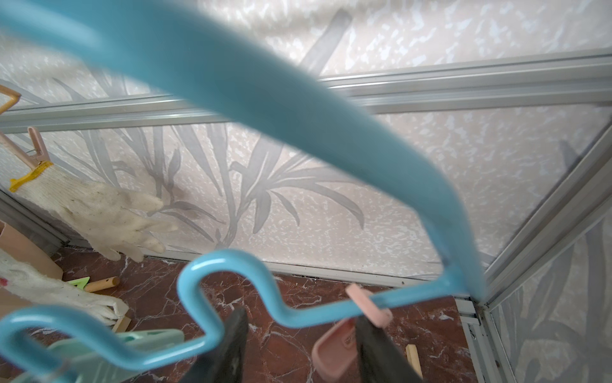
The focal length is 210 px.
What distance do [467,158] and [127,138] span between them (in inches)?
20.79

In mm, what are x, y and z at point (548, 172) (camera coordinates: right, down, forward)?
(309, -23, 265)

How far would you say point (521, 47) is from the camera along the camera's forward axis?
7.69 inches

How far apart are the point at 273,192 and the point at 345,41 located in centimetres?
24.5

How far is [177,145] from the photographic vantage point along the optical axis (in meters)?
0.364

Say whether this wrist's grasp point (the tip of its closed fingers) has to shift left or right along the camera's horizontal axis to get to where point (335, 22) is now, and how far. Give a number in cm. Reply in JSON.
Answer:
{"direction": "right", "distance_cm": 3.6}

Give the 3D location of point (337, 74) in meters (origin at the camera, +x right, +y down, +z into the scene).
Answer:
(0.043, -0.124, 0.243)

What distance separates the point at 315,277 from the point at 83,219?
0.423 metres

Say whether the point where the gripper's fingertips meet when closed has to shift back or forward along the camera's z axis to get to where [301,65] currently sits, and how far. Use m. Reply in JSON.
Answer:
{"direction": "forward", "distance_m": 0.150}

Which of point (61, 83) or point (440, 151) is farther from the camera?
point (61, 83)

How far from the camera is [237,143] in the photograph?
33.8 centimetres

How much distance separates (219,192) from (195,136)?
0.390 ft

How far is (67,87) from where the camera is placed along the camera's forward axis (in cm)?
32.8

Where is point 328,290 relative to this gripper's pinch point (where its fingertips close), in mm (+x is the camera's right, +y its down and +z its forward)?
(64, 149, 374)

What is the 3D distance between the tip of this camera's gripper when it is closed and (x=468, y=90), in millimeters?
238

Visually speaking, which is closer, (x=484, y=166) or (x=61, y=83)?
(x=484, y=166)

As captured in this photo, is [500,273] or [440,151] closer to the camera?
[440,151]

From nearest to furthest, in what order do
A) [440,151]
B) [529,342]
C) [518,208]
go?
[440,151], [518,208], [529,342]

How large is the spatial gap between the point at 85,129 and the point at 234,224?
12.11 inches

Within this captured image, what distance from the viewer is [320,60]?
0.237m

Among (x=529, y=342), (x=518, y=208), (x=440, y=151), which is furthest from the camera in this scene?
(x=529, y=342)

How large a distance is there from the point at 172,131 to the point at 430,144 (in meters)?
0.381

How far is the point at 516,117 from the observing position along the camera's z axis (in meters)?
0.234

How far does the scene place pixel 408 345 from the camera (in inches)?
14.38

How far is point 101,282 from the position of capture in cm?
54.4

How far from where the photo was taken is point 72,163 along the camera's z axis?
45.5cm

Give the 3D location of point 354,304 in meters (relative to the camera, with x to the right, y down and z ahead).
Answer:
(0.021, 0.039, 0.080)
